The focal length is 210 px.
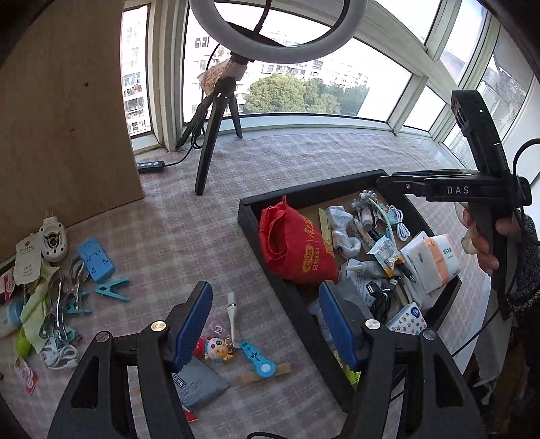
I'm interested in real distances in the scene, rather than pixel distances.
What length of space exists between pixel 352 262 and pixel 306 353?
0.462 ft

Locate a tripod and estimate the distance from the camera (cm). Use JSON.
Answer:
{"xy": [215, 128], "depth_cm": 28.2}

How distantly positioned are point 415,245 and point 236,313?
0.301 m

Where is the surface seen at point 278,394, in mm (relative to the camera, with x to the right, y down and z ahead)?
(14, 196, 188)

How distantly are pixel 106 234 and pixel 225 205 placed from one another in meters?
0.202

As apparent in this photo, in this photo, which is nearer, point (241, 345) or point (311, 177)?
point (241, 345)

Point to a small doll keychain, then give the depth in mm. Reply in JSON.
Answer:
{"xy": [213, 347], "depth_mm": 192}

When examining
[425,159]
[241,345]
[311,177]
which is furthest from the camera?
[425,159]

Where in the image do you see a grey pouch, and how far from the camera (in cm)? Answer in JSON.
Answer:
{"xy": [199, 384], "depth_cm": 17.3}

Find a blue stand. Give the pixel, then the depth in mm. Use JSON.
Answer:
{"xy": [96, 259], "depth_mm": 218}

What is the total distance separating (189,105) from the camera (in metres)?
0.355

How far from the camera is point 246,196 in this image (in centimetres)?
34.4

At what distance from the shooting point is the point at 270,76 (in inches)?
15.49

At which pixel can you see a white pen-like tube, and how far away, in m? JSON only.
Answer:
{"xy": [234, 311], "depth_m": 0.223}

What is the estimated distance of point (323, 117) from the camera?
0.562 m

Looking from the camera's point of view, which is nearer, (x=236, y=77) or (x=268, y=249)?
(x=268, y=249)

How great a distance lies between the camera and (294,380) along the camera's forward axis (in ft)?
0.662

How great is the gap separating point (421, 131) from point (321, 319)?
1.386 metres

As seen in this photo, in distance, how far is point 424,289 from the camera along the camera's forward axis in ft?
0.866

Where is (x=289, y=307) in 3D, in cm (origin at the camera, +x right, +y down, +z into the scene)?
(2.7, 9.3, 23.4)

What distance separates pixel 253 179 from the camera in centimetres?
36.9

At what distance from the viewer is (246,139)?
0.438m
